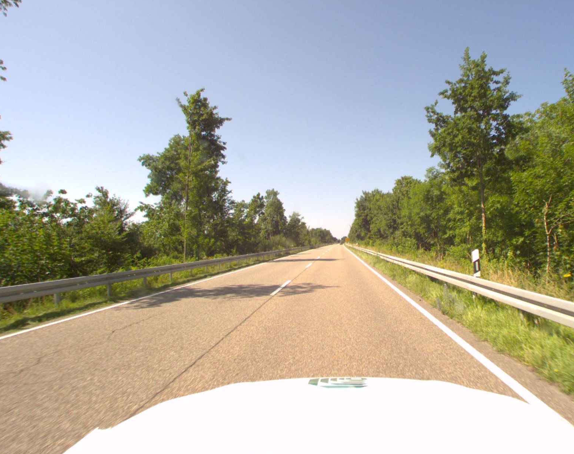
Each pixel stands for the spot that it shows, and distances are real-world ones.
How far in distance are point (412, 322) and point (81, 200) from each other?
65.5 ft

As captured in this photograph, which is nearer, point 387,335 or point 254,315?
point 387,335

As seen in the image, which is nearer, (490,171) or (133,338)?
(133,338)

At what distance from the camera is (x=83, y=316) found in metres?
8.50

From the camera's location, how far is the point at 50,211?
19.6 m

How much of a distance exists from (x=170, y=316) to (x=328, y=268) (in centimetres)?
1340

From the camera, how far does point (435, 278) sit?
10.8 metres

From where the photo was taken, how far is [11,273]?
13.7 meters

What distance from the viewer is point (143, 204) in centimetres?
3752

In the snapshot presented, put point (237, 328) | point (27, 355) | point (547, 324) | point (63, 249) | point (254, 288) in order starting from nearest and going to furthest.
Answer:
point (547, 324) < point (27, 355) < point (237, 328) < point (254, 288) < point (63, 249)

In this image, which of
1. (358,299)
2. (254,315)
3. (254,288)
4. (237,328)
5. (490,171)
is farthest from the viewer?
(490,171)

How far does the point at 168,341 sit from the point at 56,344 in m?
1.82

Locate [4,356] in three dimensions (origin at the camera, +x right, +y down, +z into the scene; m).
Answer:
(-3.91, 1.81, 5.56)

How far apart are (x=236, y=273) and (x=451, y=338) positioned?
15247mm

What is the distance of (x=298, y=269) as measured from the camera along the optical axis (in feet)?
68.2

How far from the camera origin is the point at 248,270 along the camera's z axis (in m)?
21.3

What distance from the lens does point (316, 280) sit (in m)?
14.5

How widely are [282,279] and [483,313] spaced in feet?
33.0

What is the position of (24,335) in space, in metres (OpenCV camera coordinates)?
(-4.50, 1.89, 6.88)

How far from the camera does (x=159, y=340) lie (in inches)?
236

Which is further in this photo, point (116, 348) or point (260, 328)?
point (260, 328)

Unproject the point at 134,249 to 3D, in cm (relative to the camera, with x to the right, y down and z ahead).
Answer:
(-1092, 169, 2809)

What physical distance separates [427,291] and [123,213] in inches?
1021
